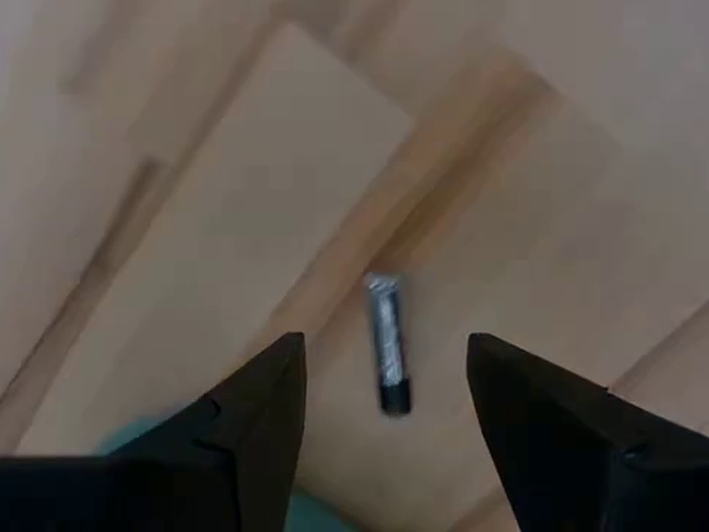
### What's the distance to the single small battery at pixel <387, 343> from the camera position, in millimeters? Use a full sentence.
From the viewpoint of this photo, the single small battery at pixel <387, 343> is 133 millimeters away.

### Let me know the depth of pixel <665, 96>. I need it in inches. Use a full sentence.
The depth of pixel <665, 96> is 4.6 inches.

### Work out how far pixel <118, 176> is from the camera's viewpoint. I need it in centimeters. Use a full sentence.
The distance between the lens and pixel <118, 176> is 13.1 centimeters.

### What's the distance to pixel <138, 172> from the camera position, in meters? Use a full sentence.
Pixel <138, 172> lies at roughly 0.130 meters from the camera.

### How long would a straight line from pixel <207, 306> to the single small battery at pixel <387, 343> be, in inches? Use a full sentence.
The Euclidean distance from pixel <207, 306> to the single small battery at pixel <387, 343> measures 2.1 inches.

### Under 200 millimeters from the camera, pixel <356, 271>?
Yes.

